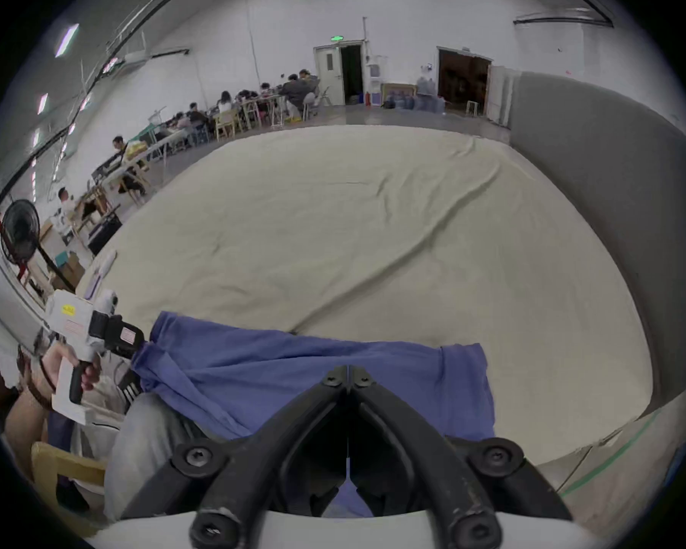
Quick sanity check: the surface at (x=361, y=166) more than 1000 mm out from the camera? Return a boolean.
False
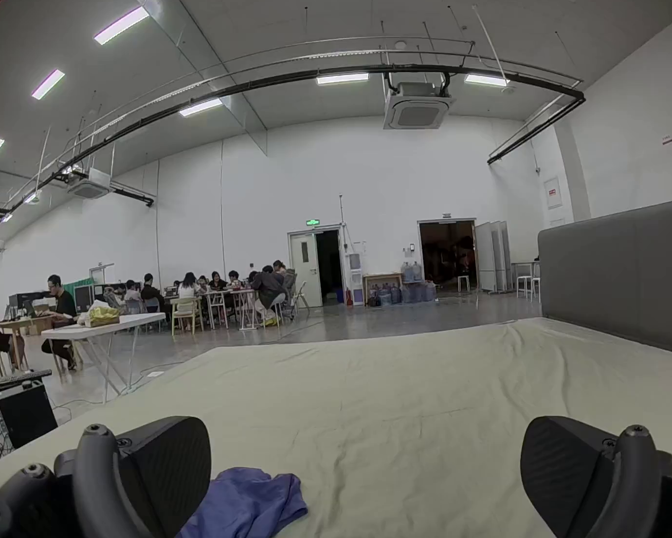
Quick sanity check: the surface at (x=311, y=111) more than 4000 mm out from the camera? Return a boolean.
True
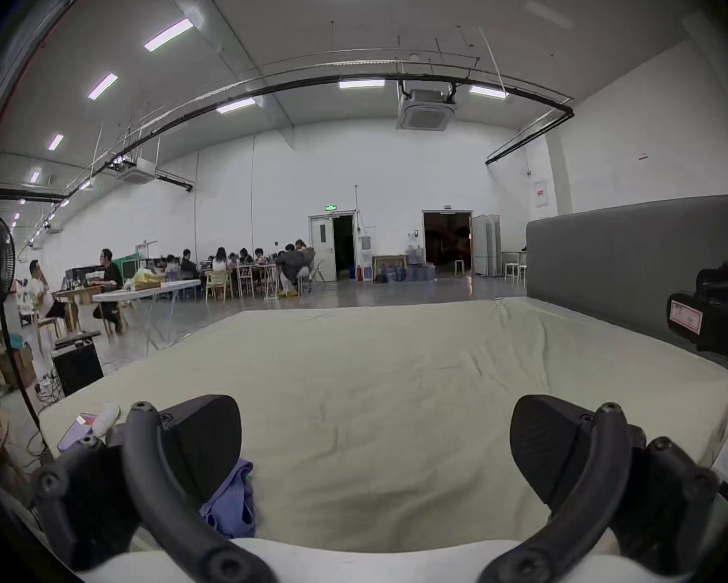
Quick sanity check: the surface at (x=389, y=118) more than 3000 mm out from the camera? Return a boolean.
True
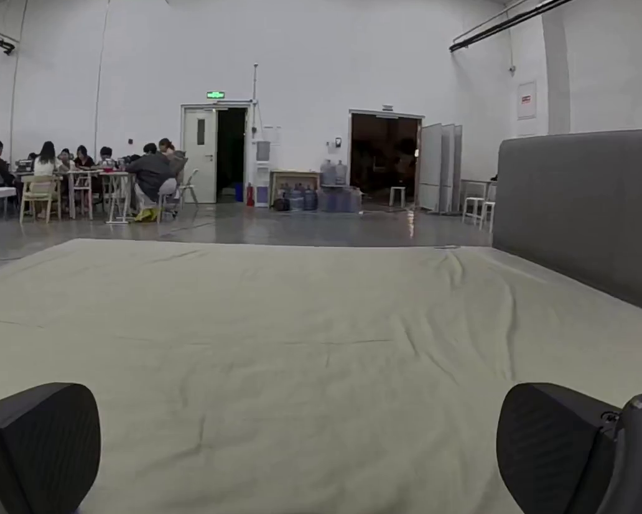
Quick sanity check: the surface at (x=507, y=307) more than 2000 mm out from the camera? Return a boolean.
False
